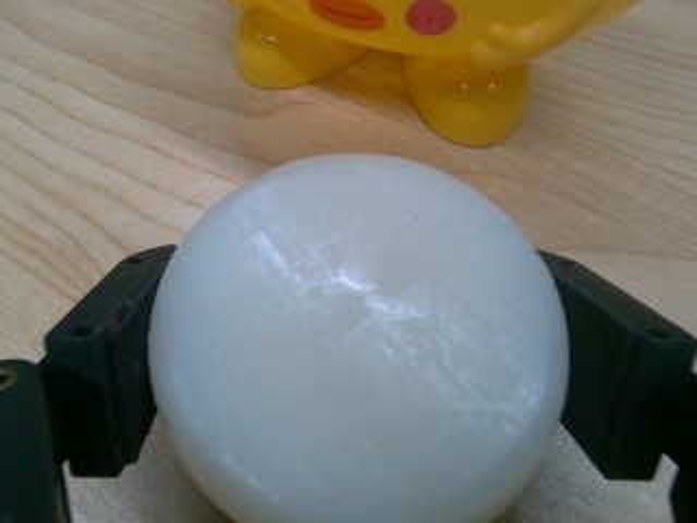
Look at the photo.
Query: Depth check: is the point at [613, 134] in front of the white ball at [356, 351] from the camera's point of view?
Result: no
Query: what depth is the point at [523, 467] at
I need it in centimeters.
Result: About 6.3 cm.
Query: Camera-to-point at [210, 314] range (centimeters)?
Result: Looks like 6.6 cm.
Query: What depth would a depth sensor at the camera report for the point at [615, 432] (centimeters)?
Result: Somewhere near 7.2 cm.
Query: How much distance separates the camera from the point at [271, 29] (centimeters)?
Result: Maybe 13.2 cm.
